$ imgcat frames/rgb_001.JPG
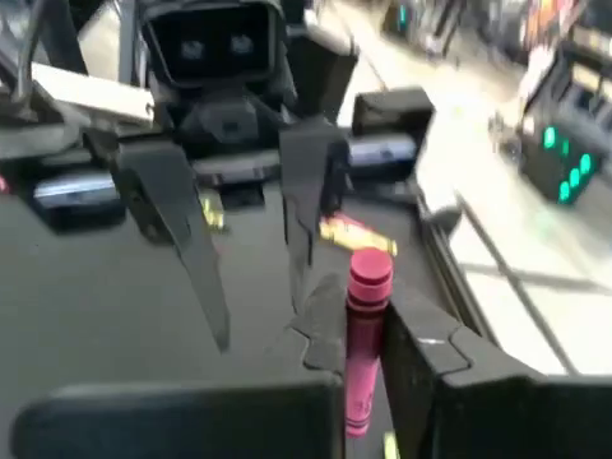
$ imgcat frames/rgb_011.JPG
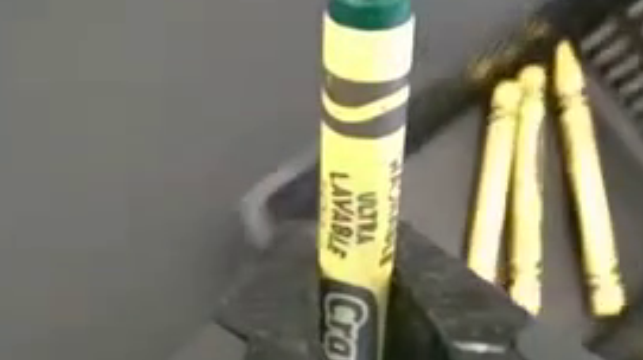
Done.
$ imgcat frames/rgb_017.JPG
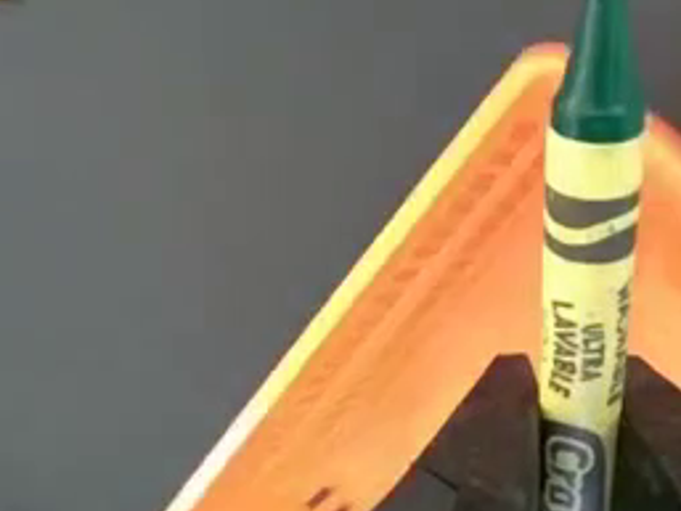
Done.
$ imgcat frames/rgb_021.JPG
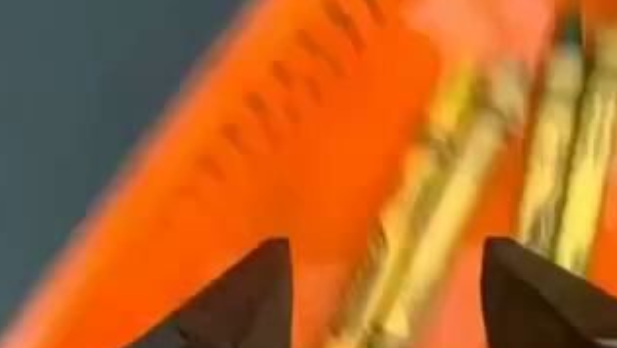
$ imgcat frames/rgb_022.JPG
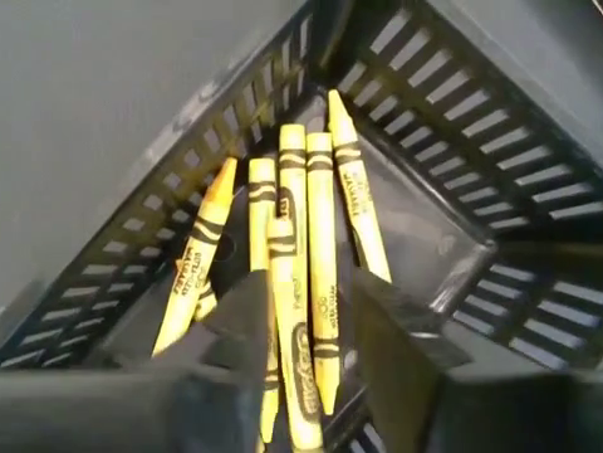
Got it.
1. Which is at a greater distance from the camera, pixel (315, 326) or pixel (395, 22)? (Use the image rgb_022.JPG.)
pixel (315, 326)
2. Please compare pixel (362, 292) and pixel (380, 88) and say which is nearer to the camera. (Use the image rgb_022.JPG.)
pixel (362, 292)
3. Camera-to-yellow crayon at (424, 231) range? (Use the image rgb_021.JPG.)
roughly 0.139 meters
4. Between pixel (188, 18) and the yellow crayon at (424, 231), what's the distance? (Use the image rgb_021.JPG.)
roughly 0.074 meters
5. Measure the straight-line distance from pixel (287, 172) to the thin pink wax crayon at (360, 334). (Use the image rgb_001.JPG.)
roughly 0.092 meters
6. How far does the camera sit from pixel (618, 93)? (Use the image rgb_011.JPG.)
roughly 0.272 meters
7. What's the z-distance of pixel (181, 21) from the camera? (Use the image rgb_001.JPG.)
roughly 0.144 meters
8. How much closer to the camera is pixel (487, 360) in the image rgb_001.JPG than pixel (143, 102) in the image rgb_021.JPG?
0.090 meters
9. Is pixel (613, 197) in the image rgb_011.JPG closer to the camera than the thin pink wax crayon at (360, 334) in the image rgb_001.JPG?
nope
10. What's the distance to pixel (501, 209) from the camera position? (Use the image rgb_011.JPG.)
roughly 0.253 meters
